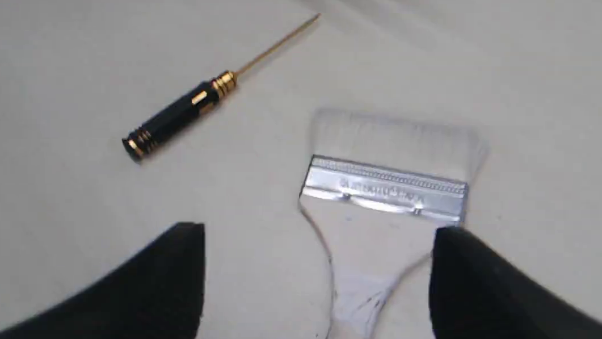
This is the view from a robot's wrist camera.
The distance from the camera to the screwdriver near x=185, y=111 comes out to 33.3 centimeters.
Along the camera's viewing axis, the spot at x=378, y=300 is 26.9 centimeters out.
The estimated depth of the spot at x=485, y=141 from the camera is 30.8 centimeters.
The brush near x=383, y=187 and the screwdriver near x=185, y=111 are 13.8 centimeters apart.
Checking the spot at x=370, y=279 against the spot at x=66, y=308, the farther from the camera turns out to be the spot at x=370, y=279.
